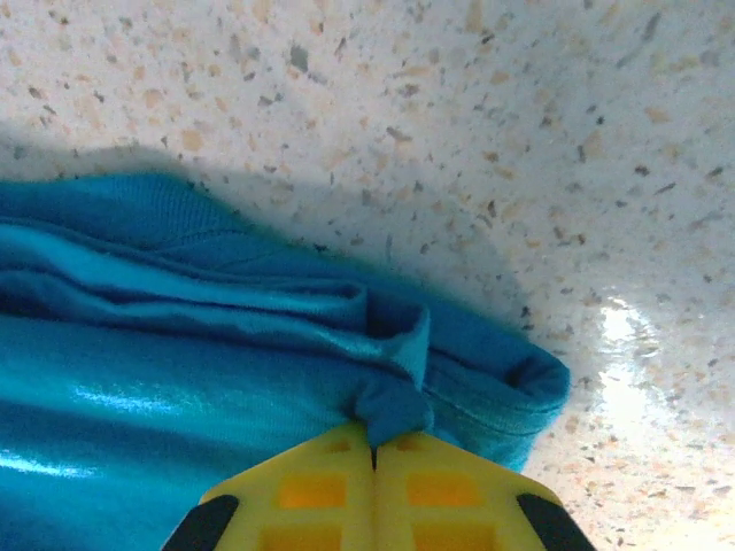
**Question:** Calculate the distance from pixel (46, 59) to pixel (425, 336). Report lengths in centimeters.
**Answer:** 9.0 cm.

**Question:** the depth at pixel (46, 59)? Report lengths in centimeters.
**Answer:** 8.5 cm.

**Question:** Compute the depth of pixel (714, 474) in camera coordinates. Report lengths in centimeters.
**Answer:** 9.4 cm.

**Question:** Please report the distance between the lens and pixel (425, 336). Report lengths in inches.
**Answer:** 3.3 in.

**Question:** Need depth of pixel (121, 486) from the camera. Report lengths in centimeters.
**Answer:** 10.2 cm.

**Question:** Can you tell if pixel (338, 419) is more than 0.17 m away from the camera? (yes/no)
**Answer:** No.

